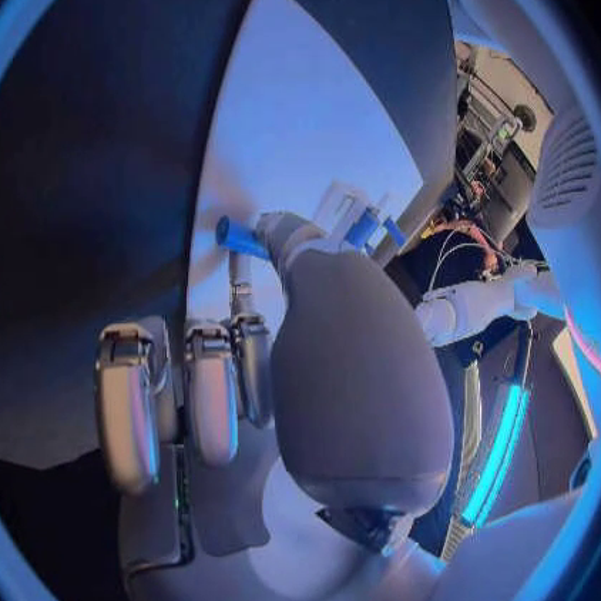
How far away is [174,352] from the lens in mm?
176

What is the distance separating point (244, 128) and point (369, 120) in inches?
4.05

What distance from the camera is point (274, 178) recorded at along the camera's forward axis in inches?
4.27

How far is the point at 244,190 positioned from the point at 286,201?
0.125 feet

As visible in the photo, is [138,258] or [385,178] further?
[385,178]

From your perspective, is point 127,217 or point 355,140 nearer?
point 127,217

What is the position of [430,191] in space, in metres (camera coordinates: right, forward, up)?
(0.331, 0.391, 0.215)

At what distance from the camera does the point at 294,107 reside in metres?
0.08

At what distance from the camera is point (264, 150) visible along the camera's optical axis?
0.09m

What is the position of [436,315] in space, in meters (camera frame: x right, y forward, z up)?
(0.315, 0.382, -0.027)

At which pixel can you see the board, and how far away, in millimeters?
(265, 130), 82 millimeters

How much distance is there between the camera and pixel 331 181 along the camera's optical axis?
5.72 inches

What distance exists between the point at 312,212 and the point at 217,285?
0.310 ft

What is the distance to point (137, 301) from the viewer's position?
100 millimetres

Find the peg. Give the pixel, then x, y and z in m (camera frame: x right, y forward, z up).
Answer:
[239, 239], at (-0.034, 0.102, 0.027)

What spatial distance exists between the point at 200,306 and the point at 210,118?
0.12 meters

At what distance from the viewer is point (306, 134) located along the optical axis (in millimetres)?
99

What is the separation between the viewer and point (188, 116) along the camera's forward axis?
5.6 cm

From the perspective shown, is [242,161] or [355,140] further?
[355,140]
